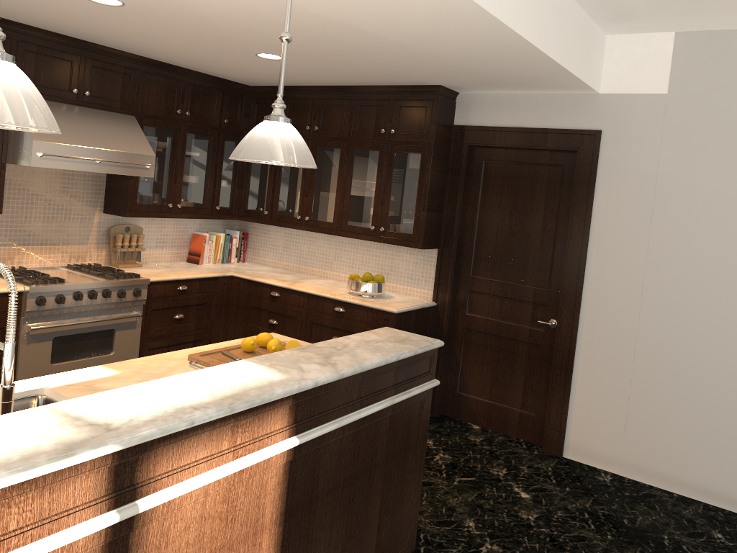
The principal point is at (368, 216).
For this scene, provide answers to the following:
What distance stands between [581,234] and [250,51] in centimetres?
262

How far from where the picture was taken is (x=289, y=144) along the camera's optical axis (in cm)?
219

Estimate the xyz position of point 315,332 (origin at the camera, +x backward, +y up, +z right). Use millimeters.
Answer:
(-5045, -920, -420)

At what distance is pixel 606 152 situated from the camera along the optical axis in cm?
442

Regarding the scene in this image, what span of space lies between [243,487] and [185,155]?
152 inches

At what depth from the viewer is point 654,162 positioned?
4.25 metres

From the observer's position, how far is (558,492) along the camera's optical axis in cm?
396

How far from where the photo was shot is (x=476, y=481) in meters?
3.99

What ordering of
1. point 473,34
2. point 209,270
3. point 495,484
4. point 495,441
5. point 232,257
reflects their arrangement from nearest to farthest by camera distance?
point 473,34
point 495,484
point 495,441
point 209,270
point 232,257

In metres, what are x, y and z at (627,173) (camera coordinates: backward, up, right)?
(-4.34, 0.29, 1.77)

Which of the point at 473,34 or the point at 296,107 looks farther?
the point at 296,107

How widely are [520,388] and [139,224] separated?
11.2 feet

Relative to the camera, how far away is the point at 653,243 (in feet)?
13.9

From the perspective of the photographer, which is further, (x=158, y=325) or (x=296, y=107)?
(x=296, y=107)

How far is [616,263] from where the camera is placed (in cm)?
437

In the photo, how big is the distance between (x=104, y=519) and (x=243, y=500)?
20.7 inches

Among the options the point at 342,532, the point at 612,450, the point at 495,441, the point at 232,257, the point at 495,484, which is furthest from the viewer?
the point at 232,257

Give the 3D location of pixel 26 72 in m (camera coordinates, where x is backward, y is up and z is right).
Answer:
(-4.22, 0.96, -2.27)

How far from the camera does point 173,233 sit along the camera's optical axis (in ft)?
18.8

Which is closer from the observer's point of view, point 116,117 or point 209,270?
point 116,117

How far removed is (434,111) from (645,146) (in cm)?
151

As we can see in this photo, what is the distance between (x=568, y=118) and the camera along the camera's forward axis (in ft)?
15.0

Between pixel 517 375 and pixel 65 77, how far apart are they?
3.93 m
